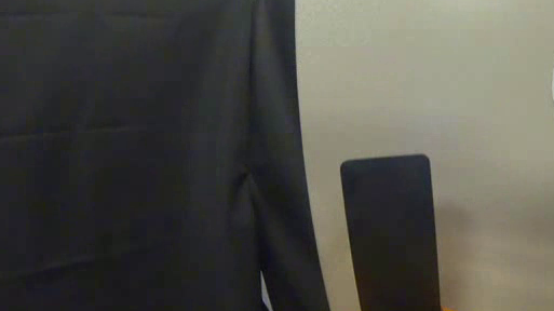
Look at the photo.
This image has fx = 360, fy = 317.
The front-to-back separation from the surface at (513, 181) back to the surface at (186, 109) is 60 centimetres.
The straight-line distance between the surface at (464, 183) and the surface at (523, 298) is 7 centimetres.
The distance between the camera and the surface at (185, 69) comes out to 72 centimetres.
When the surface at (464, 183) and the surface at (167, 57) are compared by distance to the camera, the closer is the surface at (464, 183).
